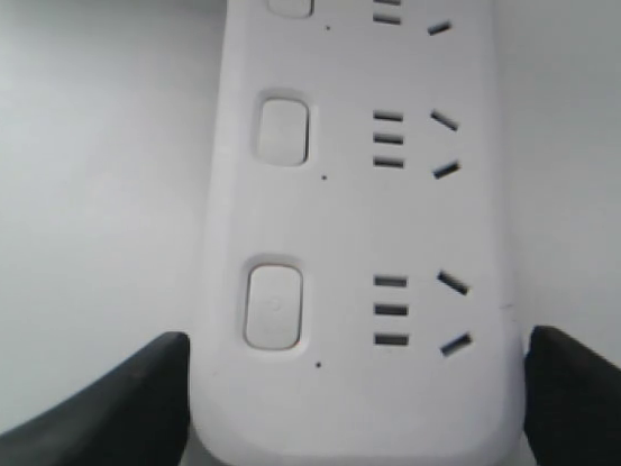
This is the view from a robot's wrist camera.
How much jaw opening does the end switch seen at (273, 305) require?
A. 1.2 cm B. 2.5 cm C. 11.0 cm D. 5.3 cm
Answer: A
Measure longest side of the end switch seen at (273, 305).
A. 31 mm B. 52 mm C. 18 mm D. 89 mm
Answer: C
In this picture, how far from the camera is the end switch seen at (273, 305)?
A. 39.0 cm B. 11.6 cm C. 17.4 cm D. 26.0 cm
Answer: B
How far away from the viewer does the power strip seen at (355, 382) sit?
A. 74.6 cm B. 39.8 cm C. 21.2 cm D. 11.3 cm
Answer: D
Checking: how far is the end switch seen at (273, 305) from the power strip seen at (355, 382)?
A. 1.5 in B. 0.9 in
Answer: B
